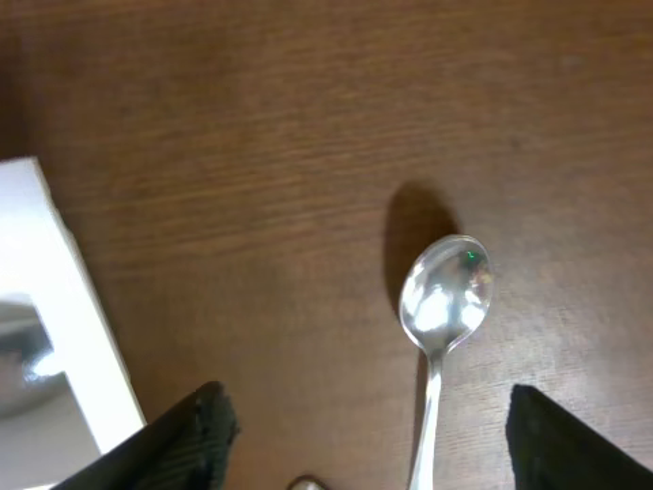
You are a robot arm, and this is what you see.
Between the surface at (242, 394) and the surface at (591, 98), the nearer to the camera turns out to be the surface at (591, 98).
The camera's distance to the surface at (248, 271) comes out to 20.0 centimetres.
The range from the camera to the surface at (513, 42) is 17.1 centimetres.
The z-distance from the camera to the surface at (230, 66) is 17.7 centimetres.
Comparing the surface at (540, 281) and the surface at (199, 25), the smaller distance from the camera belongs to the surface at (199, 25).
